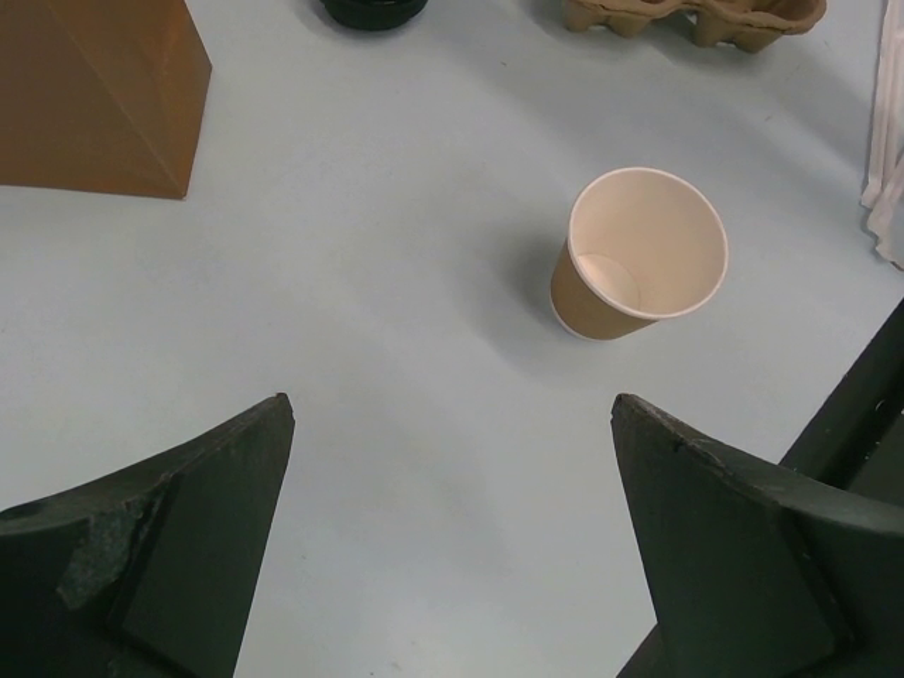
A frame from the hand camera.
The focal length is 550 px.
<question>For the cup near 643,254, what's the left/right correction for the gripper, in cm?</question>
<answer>12.4 right</answer>
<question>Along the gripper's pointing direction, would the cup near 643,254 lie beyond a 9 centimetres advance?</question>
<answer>Yes.</answer>
